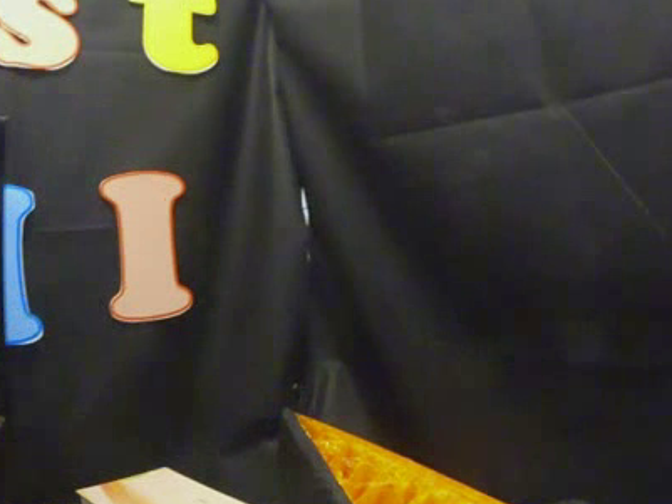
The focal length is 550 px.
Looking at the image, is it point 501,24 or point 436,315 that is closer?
point 501,24

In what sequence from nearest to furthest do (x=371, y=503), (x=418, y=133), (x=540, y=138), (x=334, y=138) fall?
(x=371, y=503) < (x=540, y=138) < (x=418, y=133) < (x=334, y=138)

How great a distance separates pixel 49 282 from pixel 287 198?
48.7cm

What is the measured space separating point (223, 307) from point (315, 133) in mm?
416

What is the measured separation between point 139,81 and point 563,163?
758 millimetres

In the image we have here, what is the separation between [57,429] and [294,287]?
1.755 ft

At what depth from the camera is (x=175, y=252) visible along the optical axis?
37.30 inches

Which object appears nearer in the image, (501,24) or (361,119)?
(501,24)

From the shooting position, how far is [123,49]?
89.4 cm

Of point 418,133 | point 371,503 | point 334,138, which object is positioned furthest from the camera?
point 334,138

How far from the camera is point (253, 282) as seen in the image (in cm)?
102.8

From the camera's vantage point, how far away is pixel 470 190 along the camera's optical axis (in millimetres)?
744

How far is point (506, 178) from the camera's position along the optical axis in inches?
27.61

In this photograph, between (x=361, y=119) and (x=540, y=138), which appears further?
(x=361, y=119)

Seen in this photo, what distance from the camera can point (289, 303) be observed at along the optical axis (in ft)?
3.402

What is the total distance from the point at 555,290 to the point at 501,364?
145 millimetres

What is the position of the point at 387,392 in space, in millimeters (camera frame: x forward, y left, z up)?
(918, -105, -276)

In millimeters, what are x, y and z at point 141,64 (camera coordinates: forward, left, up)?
(917, 356, 410)

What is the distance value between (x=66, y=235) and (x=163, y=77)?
399 mm

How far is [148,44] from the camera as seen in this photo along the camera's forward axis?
0.929 meters

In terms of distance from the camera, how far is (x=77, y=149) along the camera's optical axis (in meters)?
0.832

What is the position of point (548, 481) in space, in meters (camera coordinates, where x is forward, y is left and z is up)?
(0.654, -0.333, -0.359)

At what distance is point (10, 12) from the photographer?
747mm
